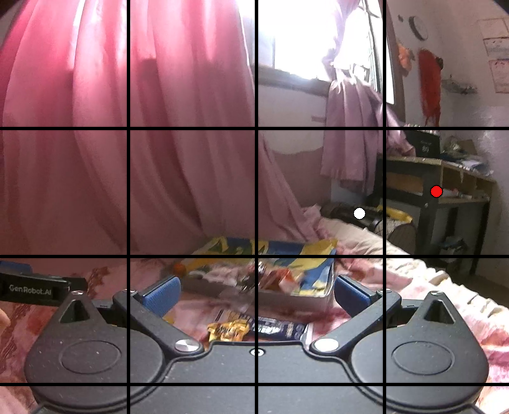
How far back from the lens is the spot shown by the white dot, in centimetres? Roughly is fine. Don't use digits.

Seventy-four centimetres

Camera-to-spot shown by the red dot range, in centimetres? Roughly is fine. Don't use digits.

Sixty-seven centimetres

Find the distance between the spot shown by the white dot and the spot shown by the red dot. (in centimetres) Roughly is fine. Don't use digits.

Thirty-two centimetres

